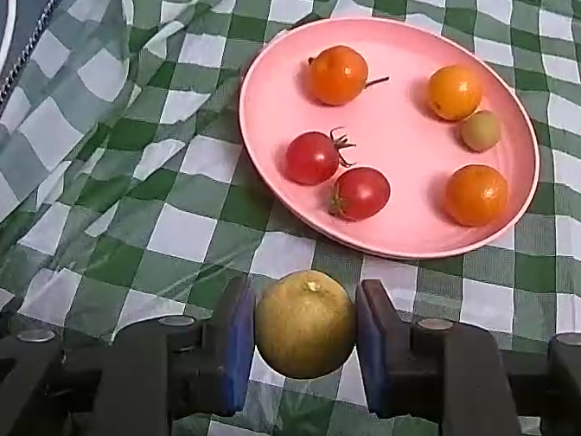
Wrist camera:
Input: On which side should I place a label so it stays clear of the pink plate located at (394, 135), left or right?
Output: left
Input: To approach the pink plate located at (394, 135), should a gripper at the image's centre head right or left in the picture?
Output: right
